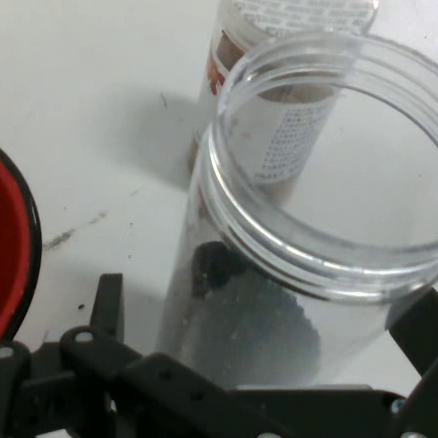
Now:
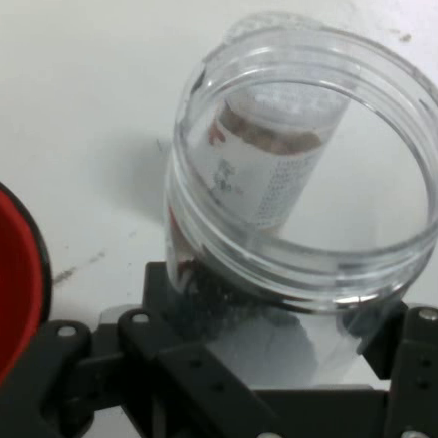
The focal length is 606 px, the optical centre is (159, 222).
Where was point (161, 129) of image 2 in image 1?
[169, 83]
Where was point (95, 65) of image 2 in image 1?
[97, 18]
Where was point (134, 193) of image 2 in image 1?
[138, 151]
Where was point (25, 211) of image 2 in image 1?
[13, 167]
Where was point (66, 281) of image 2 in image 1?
[64, 244]
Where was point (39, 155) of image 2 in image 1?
[37, 113]
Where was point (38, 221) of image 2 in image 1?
[36, 182]
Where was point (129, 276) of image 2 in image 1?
[132, 239]
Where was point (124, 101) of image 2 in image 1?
[127, 55]
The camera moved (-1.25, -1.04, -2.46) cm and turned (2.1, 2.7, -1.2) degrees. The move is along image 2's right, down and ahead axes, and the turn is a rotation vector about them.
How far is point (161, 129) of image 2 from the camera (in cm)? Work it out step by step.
Match in image 1: (169, 83)
Lens distortion: small
Corrected for the turn = (169, 83) rotated by (-2.1, -2.7, 1.2) degrees = (143, 106)
Disparity in y = 106 - 129 = -23 px
Pixels from centre = 106 - 222 = -116 px
Depth = (focal length · move down - pixels from centre · move ahead) / disparity = (606 · (-1.04) - (-116) · (-2.46)) / (-23) = (-630.24 - 285.36) / (-23) = -915.6 / (-23) = 39.8 cm
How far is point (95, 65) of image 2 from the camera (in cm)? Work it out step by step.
Match in image 1: (97, 18)
Lens distortion: small
Corrected for the turn = (97, 18) rotated by (-2.1, -2.7, 1.2) degrees = (73, 40)
Disparity in y = 40 - 65 = -25 px
Pixels from centre = 40 - 222 = -182 px
Depth = (focal length · move down - pixels from centre · move ahead) / disparity = (606 · (-1.04) - (-182) · (-2.46)) / (-25) = (-630.24 - 447.72) / (-25) = -1077.96 / (-25) = 43.1 cm
